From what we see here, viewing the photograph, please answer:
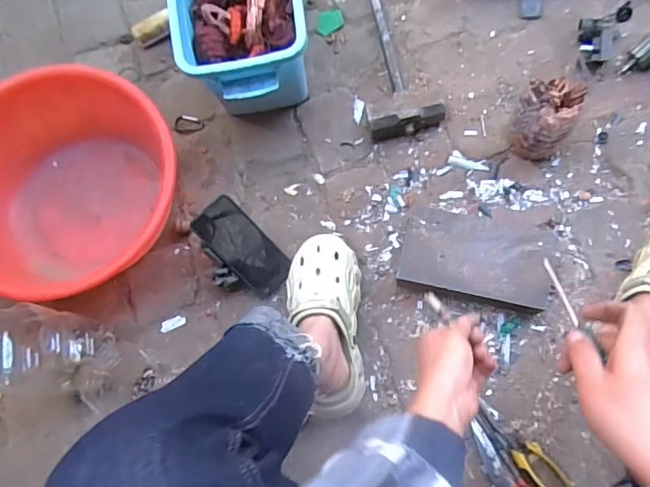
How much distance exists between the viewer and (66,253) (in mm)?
876

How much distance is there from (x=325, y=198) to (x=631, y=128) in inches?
19.99

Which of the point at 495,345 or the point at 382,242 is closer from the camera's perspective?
the point at 495,345

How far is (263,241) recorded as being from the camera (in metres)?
0.778

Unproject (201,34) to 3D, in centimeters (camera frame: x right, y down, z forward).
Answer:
(-17.6, -30.6, 77.6)

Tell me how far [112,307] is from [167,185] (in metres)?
0.225

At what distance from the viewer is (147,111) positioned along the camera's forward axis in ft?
2.575

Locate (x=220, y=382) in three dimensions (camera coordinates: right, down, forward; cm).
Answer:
(-8.3, 11.5, 40.3)

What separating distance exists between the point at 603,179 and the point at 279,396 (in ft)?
2.058

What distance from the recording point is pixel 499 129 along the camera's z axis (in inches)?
31.22

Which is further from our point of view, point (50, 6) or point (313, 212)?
point (50, 6)

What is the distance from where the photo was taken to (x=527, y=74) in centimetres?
80.7

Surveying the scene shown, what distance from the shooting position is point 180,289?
82.2 cm

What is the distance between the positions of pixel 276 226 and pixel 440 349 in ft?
1.481

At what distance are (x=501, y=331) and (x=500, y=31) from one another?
509mm

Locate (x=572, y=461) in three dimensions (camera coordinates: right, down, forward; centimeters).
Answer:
(35.8, 31.5, 64.9)

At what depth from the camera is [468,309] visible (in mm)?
732

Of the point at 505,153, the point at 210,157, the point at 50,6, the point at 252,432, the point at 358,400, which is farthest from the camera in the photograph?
the point at 50,6

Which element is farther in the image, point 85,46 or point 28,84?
point 85,46

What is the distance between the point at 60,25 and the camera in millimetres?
957

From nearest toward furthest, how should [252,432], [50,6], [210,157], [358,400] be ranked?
[252,432] → [358,400] → [210,157] → [50,6]

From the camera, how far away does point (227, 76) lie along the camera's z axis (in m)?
0.752

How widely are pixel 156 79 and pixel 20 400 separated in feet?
1.894
